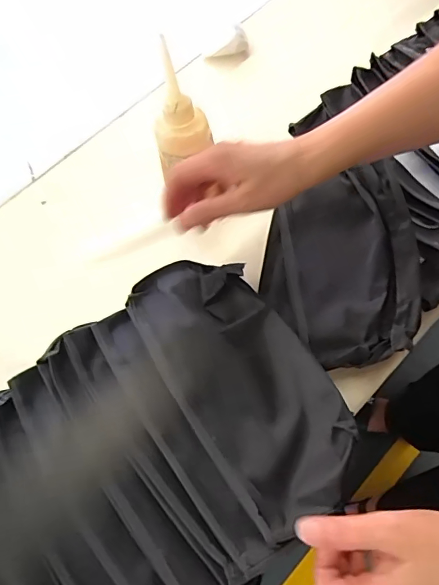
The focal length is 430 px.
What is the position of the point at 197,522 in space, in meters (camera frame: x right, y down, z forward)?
(-0.017, 0.172, 0.324)

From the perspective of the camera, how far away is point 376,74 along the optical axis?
0.518 m

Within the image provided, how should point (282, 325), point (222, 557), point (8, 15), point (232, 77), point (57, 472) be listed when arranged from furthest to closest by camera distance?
point (8, 15), point (232, 77), point (282, 325), point (57, 472), point (222, 557)

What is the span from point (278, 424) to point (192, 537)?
0.347 feet

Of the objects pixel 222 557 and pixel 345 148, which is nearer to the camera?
pixel 222 557

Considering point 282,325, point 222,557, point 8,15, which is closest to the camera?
point 222,557

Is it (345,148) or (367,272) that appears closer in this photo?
(345,148)

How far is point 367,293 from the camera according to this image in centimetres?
41.5

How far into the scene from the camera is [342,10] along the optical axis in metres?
0.634

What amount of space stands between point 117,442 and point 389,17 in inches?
26.72

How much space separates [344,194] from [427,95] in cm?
12.5

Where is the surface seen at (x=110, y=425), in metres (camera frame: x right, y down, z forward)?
(-0.090, 0.110, 0.358)

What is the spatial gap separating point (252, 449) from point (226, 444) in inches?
0.82

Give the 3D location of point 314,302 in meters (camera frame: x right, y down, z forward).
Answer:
(0.092, 0.010, 0.421)

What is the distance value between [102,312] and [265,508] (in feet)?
1.088

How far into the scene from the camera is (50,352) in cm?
38.4

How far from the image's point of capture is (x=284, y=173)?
35.3cm

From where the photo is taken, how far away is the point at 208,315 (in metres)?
0.398

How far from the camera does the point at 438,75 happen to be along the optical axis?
329 millimetres

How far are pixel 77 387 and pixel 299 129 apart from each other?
1.229ft

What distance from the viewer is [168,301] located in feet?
1.314

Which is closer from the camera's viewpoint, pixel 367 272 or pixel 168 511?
pixel 168 511

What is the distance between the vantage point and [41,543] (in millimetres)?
323
